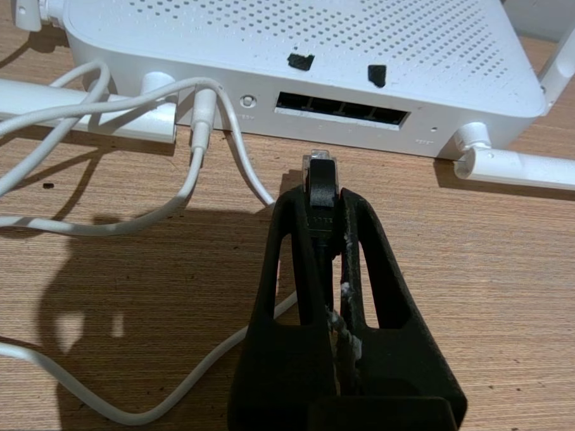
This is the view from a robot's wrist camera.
How far into the scene is pixel x=185, y=80, counting from the camera?

roughly 14.3 cm

please estimate depth for the router at pixel x=323, y=43

roughly 16.7 cm

Which sits in front relative to the camera, pixel x=218, y=16 or pixel x=12, y=328?

pixel x=12, y=328

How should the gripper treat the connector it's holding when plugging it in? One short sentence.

Line it up squarely with the port and push gently so the clear plastic tip isn't damaged.

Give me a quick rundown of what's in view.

A white router with antennas sits on a wood-grain table, its row of ports facing the camera. A black gripper reaches in from the bottom holding a network-style connector with a clear tip. White cables run across the left side of the table.

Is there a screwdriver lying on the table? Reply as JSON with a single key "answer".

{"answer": "no"}

Check whether the distance from the camera to pixel x=137, y=29 exceeds 7.6 cm. Return a boolean.

true

